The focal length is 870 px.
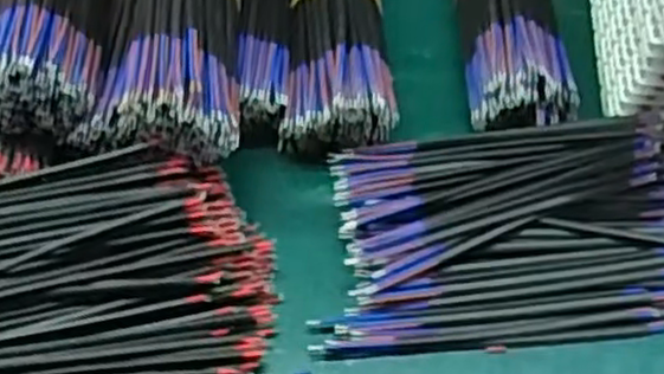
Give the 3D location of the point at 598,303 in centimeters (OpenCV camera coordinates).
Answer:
(11.2, 4.9, 36.7)

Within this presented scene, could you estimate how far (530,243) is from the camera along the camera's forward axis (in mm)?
383

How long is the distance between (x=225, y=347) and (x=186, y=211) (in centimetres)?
6.1

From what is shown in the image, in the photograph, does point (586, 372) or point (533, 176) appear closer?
point (586, 372)

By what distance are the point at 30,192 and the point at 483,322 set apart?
7.96 inches

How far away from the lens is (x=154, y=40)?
0.380 metres

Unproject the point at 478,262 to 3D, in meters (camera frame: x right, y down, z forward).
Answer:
(0.063, 0.033, 0.378)

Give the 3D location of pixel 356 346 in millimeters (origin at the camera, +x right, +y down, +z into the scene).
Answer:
(10, 66, 358)

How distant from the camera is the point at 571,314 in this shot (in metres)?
0.366

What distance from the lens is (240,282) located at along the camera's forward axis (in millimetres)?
367

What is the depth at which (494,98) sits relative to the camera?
40.8cm

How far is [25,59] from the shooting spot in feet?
1.199

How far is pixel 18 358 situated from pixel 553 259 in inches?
8.97

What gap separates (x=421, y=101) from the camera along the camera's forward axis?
1.468ft

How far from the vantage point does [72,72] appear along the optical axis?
0.383 m

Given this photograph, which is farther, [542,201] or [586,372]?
[542,201]

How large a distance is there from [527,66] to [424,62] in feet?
0.237

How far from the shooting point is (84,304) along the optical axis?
36.0 cm

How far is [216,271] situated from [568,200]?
15.8 cm

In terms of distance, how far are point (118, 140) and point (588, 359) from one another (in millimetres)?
224
